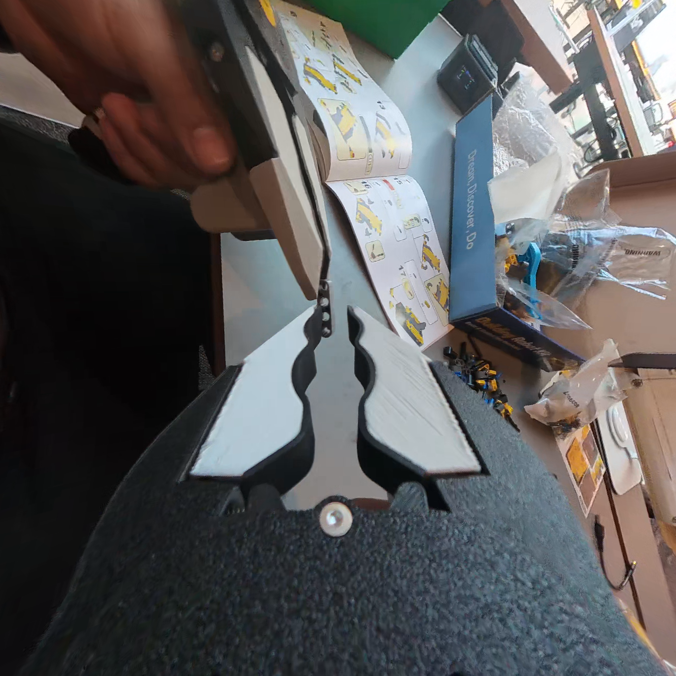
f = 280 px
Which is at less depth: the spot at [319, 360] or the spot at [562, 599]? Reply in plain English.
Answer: the spot at [562, 599]
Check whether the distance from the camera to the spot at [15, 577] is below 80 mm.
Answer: Nope.
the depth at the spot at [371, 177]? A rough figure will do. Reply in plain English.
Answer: 294 mm or so.
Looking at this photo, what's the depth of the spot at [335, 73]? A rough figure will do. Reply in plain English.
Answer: Roughly 273 mm from the viewpoint.
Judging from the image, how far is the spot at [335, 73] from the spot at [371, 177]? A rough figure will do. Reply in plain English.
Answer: Close to 98 mm.
